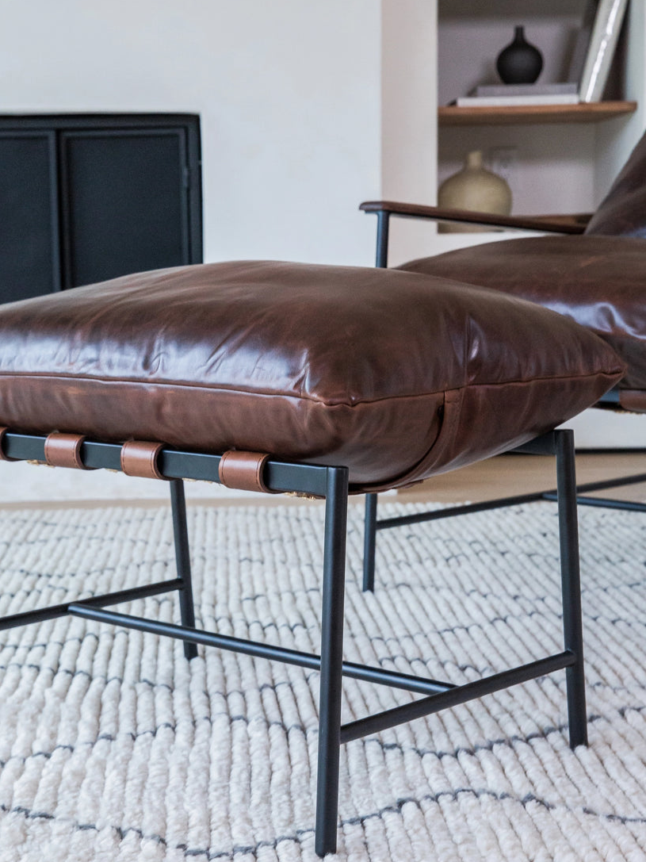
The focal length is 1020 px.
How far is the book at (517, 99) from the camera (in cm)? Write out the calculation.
Opposite edges: (456, 102), (578, 98)
Actual span ≈ 34.2 cm
Apparent span = √((578 − 456)² + (102 − 98)²) = 122 px
Distance from the camera = focal length × actual span / apparent span = 1020 × 34.2 / 122 = 285.9 cm
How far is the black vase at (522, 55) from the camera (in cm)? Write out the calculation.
Opposite edges: (519, 25), (519, 84)
Actual span ≈ 17.2 cm
Apparent span = 84 − 25 = 59 px
Distance from the camera = focal length × actual span / apparent span = 1020 × 17.2 / 59 = 297.4 cm
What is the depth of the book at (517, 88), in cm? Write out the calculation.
Opposite edges: (473, 91), (578, 88)
Actual span ≈ 29.7 cm
Apparent span = √((578 − 473)² + (91 − 88)²) = 105 px
Distance from the camera = focal length × actual span / apparent span = 1020 × 29.7 / 105 = 288.5 cm
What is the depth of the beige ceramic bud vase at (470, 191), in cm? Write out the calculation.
Opposite edges: (474, 151), (474, 232)
Actual span ≈ 23.3 cm
Apparent span = 232 − 151 = 81 px
Distance from the camera = focal length × actual span / apparent span = 1020 × 23.3 / 81 = 293.4 cm
